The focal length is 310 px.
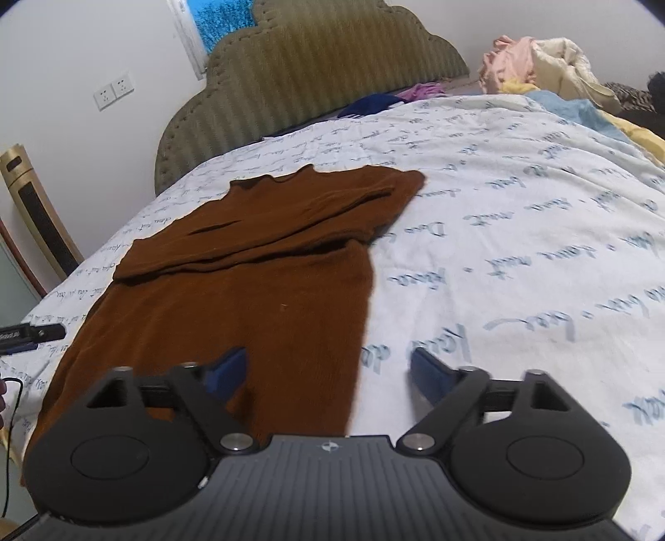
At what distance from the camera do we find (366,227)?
25.7cm

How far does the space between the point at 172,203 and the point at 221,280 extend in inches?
17.08

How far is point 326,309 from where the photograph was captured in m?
0.21

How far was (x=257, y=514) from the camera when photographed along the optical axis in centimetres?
3.7

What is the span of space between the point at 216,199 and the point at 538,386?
1.777ft

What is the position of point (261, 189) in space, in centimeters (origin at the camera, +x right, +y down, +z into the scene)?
(-10.8, -14.2, 47.4)

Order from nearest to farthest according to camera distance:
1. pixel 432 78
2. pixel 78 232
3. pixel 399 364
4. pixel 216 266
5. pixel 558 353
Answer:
1. pixel 558 353
2. pixel 399 364
3. pixel 216 266
4. pixel 78 232
5. pixel 432 78

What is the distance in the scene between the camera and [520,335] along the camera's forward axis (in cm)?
14.2

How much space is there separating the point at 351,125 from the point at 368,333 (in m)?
0.57

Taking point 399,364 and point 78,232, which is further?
point 78,232

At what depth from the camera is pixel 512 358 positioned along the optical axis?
134mm

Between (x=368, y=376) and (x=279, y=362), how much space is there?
0.185 feet

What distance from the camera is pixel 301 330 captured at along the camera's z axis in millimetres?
203

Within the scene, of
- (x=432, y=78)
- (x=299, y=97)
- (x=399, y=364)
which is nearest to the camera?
(x=399, y=364)

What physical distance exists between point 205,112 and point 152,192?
404 millimetres

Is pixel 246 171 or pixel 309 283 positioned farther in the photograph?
pixel 246 171

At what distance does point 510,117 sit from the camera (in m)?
0.40

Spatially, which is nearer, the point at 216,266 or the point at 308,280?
the point at 308,280

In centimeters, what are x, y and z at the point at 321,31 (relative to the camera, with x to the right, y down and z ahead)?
(-3.5, -119.4, 114.8)

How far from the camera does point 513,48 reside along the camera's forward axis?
26.16 inches

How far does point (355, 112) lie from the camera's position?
108.3 cm

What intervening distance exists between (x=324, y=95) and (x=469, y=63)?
1.29 metres

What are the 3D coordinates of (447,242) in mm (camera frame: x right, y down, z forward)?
(95, -28, 235)
